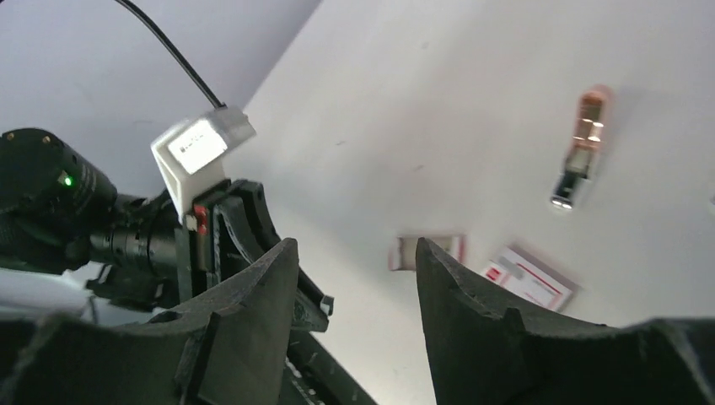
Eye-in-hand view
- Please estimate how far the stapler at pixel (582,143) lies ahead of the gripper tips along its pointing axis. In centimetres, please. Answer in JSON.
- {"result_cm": 15.7}
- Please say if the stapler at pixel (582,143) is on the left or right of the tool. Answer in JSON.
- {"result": "right"}
